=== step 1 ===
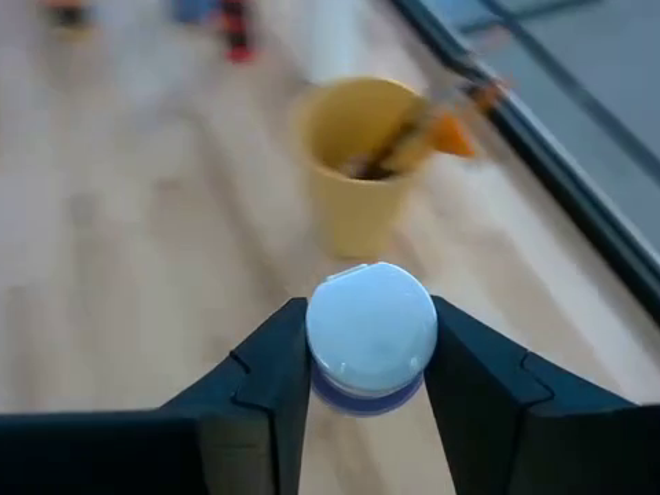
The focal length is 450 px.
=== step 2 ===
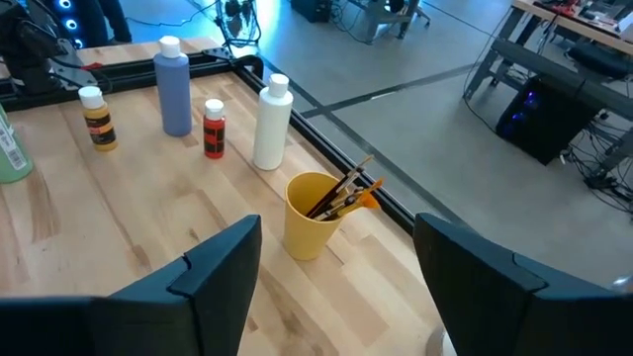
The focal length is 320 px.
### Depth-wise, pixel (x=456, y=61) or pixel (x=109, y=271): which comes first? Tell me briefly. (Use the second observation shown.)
Comparing pixel (x=456, y=61) and pixel (x=109, y=271), the smaller distance from the camera belongs to pixel (x=109, y=271).

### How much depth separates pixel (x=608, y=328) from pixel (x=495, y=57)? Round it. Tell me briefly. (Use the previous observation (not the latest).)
The extra depth of pixel (x=495, y=57) over pixel (x=608, y=328) is 142 cm.

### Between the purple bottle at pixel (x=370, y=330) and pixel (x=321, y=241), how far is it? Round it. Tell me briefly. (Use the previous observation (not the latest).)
Measured in 3D, the distance from pixel (x=321, y=241) to the purple bottle at pixel (x=370, y=330) is 24 cm.

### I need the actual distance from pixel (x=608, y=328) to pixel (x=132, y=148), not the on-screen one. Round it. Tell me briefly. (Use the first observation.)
Straight-line distance, pixel (x=608, y=328) to pixel (x=132, y=148): 39 cm.

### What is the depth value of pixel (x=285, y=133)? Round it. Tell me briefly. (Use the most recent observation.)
From the lens, pixel (x=285, y=133) is about 51 cm away.

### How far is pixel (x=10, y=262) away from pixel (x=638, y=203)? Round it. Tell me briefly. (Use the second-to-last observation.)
The distance from pixel (x=10, y=262) to pixel (x=638, y=203) is 162 cm.

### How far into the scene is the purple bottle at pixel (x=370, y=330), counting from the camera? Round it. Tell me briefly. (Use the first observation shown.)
The distance from the camera to the purple bottle at pixel (x=370, y=330) is 9 cm.

